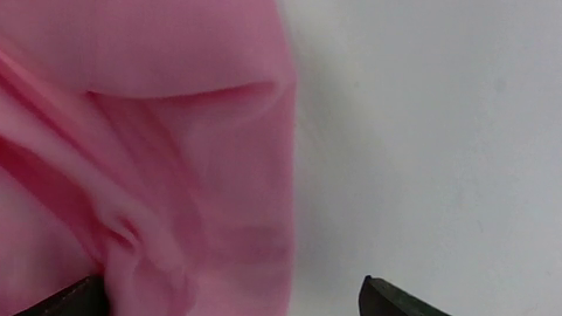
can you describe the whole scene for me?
a piece of pink fabric with folds and wrinkles covers the left side of the view, lying on a plain pale surface. the right side is mostly empty. two dark tips, likely the gripper's fingers, poke in at the bottom edge.
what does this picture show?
it's a close-up of crumpled pink cloth on a pale surface, with the dark tips of what look like gripper fingers at the bottom.
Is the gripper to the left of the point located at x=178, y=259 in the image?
nope
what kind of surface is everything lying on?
a plain white or pale grey surface
